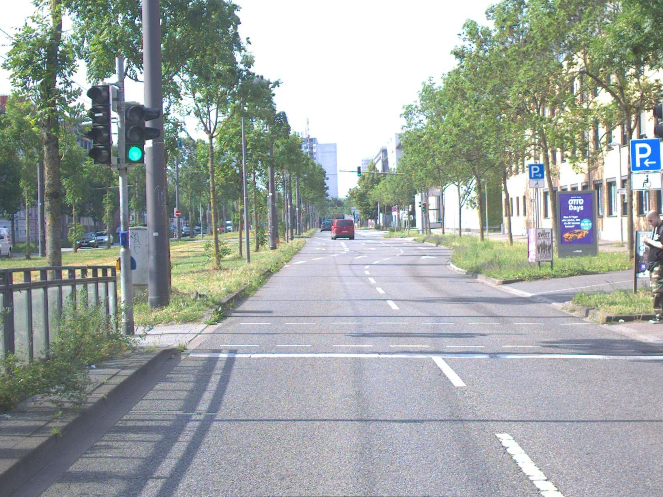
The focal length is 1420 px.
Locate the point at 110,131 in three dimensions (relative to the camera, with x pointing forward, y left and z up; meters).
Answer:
(19.27, 3.01, 1.58)

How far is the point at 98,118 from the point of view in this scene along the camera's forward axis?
16870 millimetres

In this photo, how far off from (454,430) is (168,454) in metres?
2.33

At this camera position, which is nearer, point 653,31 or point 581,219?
point 653,31

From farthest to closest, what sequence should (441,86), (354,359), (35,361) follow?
(441,86) → (354,359) → (35,361)

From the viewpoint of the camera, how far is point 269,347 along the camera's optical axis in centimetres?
1781

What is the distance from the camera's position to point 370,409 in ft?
39.0

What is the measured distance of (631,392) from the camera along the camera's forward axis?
1319 centimetres

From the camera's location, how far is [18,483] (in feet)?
26.2

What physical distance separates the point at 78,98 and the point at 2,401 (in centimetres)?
727

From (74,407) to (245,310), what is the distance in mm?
14752

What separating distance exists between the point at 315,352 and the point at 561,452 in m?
7.60

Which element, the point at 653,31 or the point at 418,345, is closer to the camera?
the point at 418,345

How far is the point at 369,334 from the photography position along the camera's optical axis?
20.1 metres

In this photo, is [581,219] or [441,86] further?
[441,86]

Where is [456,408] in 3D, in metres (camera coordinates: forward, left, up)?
(11.88, -1.04, -1.33)

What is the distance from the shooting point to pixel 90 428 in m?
10.2

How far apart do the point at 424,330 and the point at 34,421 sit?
36.0 ft

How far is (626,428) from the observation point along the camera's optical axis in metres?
11.0

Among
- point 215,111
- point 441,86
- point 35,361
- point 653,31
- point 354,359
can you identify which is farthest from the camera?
point 441,86

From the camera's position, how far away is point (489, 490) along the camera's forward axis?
8274mm

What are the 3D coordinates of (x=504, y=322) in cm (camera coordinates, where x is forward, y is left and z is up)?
(2259, -275, -117)

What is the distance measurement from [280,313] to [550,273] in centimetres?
1407
